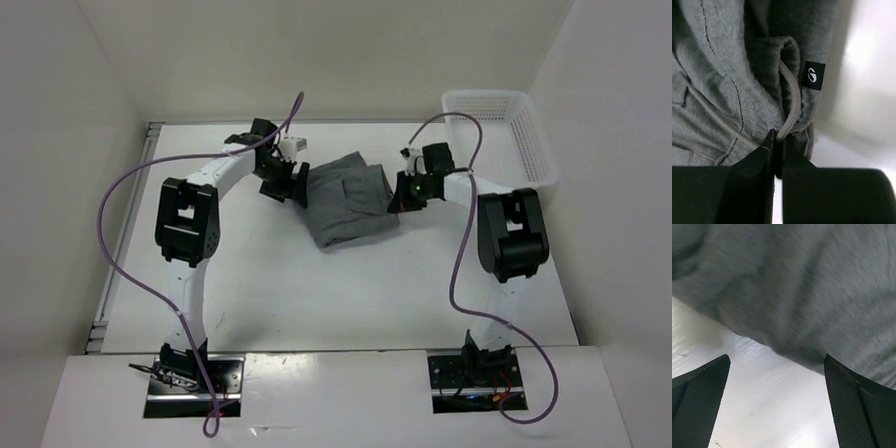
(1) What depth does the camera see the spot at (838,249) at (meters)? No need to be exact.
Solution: Approximately 0.15 m
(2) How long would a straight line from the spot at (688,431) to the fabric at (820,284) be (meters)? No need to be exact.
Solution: Approximately 0.13 m
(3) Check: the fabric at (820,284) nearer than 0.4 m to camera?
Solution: Yes
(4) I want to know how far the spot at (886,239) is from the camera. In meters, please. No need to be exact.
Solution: Approximately 0.16 m
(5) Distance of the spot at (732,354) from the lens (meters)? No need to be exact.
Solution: Approximately 0.17 m
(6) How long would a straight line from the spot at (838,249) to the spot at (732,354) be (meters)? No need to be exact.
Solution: Approximately 0.13 m
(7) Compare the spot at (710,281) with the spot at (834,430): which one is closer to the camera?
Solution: The spot at (710,281)
